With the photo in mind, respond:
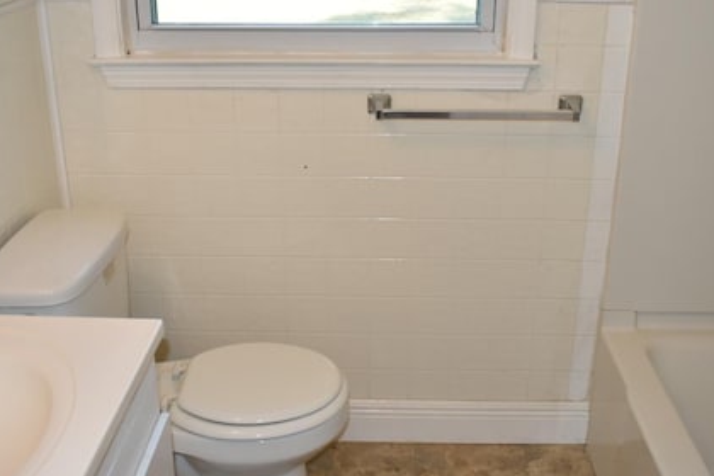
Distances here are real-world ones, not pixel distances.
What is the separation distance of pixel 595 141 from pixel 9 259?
4.56ft

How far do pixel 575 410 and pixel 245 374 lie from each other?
101 centimetres

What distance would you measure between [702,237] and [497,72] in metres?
0.69

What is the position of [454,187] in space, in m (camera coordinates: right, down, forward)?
(0.25, -0.13, 2.20)

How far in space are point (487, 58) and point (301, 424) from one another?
3.16ft

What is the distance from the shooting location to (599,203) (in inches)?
86.7

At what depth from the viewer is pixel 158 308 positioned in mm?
2338

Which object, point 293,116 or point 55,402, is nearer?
point 55,402

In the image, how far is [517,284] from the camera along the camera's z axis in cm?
231

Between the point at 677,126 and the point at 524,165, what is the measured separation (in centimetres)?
38

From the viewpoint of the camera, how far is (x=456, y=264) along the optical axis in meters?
2.29

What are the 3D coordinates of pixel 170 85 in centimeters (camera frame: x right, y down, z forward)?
(-46, -37, 210)

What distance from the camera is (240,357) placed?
2.05 m

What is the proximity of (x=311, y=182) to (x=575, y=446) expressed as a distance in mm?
1090

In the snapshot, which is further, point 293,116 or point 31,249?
point 293,116

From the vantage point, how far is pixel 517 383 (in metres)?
2.43

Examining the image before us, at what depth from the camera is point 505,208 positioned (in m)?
2.22

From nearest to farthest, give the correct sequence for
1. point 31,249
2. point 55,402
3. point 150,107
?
point 55,402
point 31,249
point 150,107

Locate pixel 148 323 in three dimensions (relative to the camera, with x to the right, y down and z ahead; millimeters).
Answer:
(-345, 142, 1429)

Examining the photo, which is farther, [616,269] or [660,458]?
[616,269]

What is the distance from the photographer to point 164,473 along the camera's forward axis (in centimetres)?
149

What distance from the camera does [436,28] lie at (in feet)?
6.87

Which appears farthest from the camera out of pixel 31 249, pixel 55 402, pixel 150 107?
pixel 150 107
